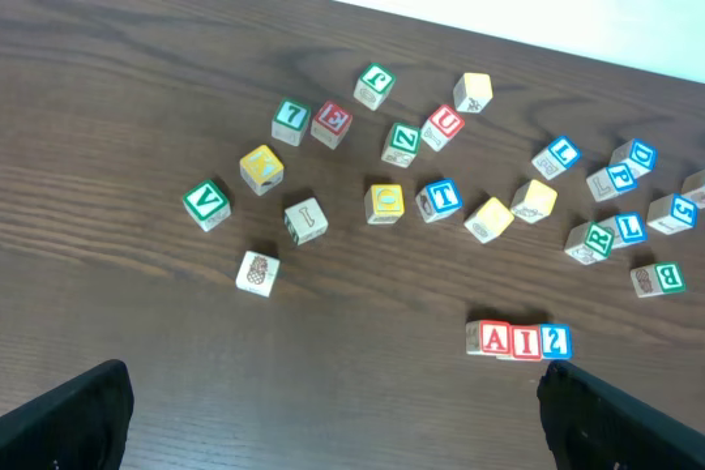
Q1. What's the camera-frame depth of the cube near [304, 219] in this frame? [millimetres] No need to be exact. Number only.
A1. 383

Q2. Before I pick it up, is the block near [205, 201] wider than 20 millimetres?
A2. Yes

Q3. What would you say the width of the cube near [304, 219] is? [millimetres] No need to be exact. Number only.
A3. 33

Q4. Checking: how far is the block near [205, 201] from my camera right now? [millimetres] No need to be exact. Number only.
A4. 373

